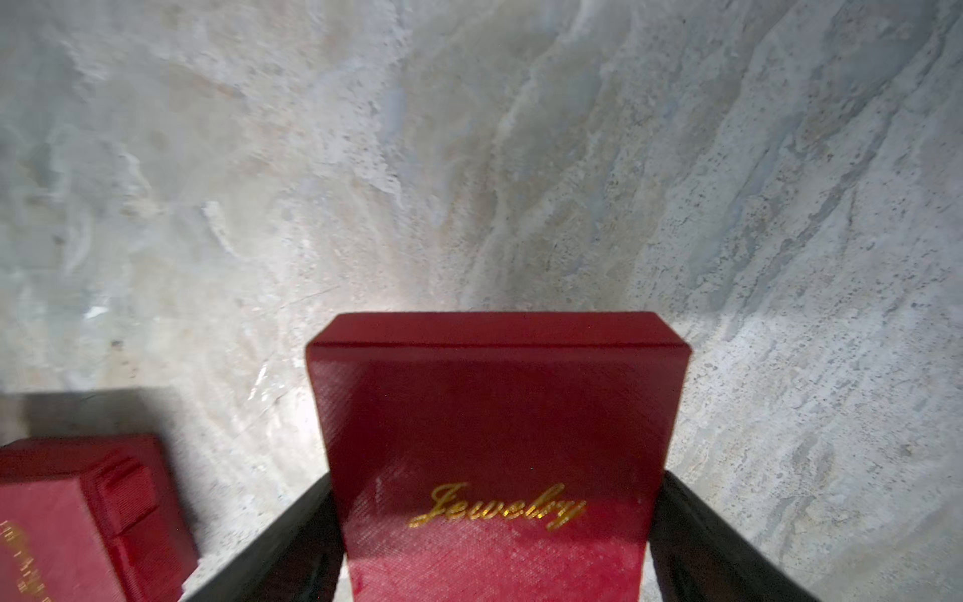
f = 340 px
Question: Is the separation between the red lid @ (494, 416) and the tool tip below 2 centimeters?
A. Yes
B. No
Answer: B.

